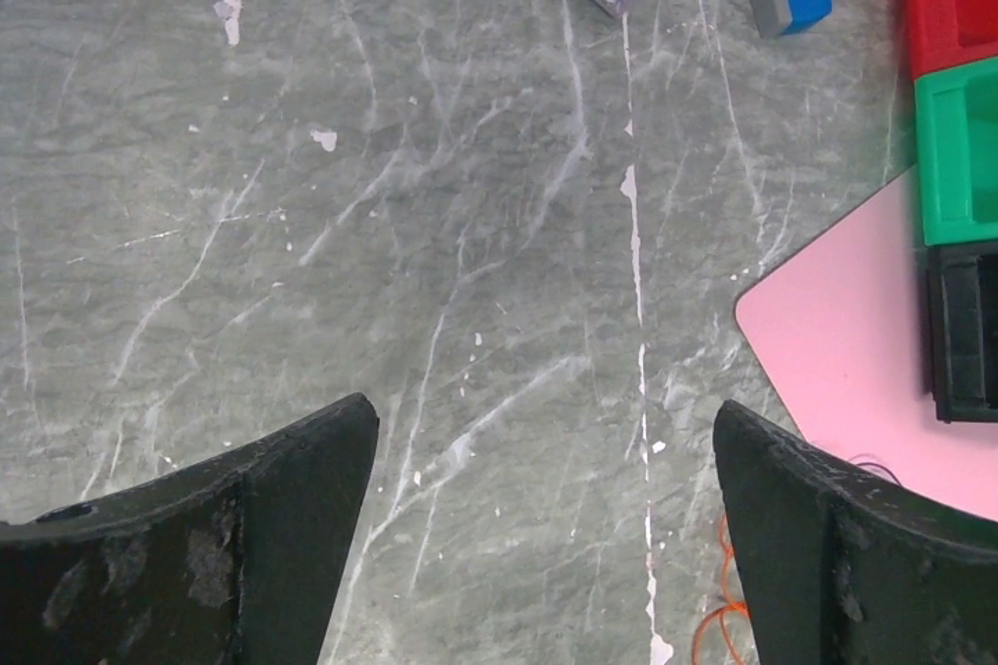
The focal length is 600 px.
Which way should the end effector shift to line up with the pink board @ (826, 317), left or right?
right
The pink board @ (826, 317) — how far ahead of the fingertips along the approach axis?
0.191 metres
